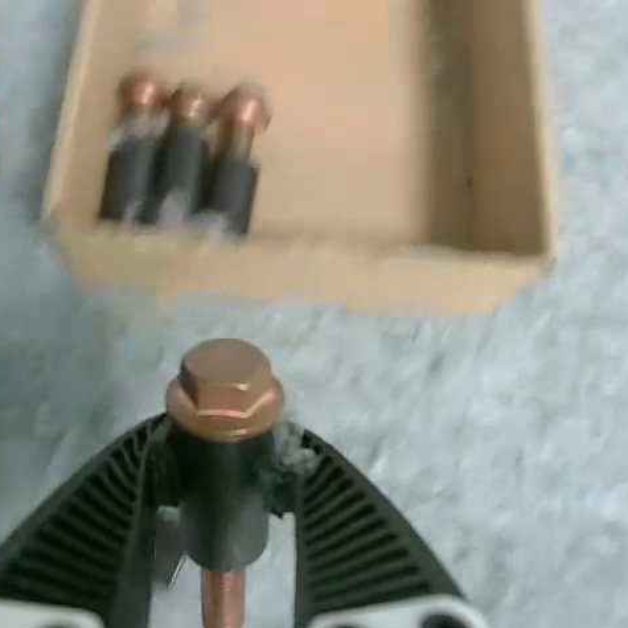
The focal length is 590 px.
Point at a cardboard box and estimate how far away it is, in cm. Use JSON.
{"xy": [406, 198], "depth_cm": 24.2}
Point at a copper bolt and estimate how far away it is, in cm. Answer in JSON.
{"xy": [224, 588], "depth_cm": 12.1}
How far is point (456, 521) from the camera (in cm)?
20.1
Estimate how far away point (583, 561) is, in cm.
19.9
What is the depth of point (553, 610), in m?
0.193
